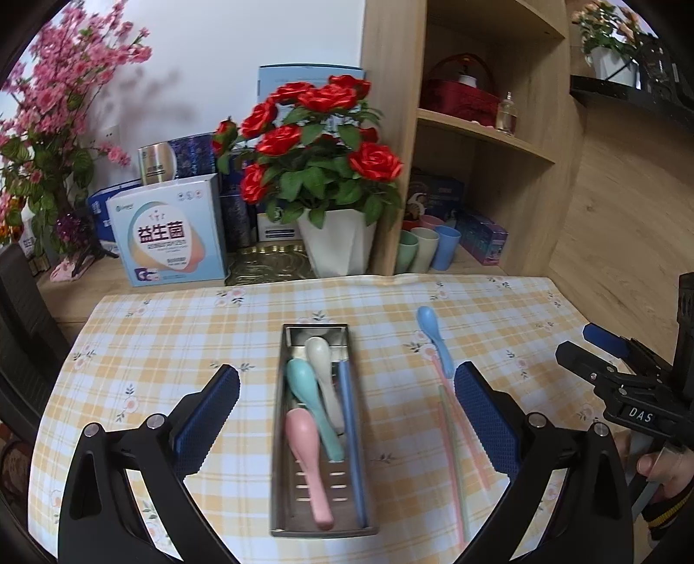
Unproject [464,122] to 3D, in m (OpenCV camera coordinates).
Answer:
(0.216, -0.301, 0.381)

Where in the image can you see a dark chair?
[21,325]

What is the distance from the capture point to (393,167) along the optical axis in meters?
0.359

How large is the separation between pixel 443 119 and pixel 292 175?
281mm

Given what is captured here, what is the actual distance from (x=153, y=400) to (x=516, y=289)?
78.6 cm

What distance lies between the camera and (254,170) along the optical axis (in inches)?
15.71

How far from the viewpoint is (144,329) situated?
0.384 m

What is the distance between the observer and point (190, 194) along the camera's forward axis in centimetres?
44.6

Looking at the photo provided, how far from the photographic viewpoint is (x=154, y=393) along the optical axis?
28.9cm

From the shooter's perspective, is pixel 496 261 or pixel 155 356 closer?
pixel 155 356

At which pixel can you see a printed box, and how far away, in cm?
[169,237], 48.3 cm

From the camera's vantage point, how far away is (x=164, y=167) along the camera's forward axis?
0.484 meters

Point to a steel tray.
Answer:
(277,434)

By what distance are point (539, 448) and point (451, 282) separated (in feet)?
1.842

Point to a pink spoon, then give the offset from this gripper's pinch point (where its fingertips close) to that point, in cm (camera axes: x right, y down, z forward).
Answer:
(305, 459), offset (-4.2, 14.8, 11.2)

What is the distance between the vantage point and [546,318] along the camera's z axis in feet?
1.618

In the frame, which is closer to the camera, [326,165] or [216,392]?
[216,392]

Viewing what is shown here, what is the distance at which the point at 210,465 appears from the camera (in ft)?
0.748

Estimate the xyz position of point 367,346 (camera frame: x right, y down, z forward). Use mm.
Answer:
(35, 90, 410)

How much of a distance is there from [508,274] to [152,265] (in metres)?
0.951

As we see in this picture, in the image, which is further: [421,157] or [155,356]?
[421,157]

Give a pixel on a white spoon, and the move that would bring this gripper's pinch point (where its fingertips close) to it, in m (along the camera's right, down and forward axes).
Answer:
(322, 368), offset (-0.030, 0.074, 0.219)

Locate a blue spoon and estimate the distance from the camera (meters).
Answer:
(433,338), 0.416 meters
